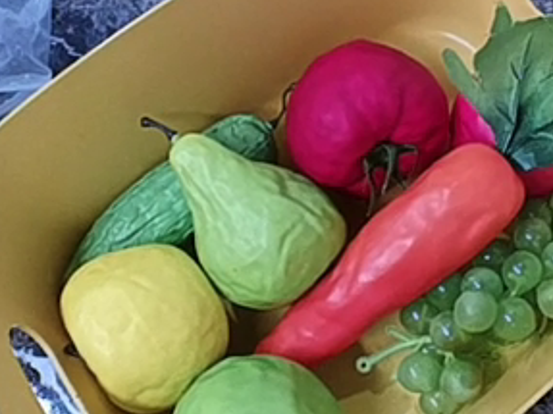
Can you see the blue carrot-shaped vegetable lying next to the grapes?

There is a carrot-shaped vegetable next to the grapes, but it is red rather than blue.

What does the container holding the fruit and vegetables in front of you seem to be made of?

It seems to be made of plastic.

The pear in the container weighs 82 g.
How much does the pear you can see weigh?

82 g

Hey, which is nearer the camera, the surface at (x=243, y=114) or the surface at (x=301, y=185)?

the surface at (x=301, y=185)

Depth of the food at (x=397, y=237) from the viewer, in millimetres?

about 276 mm

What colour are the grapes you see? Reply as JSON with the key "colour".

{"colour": "green"}

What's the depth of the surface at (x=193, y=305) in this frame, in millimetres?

about 278 mm

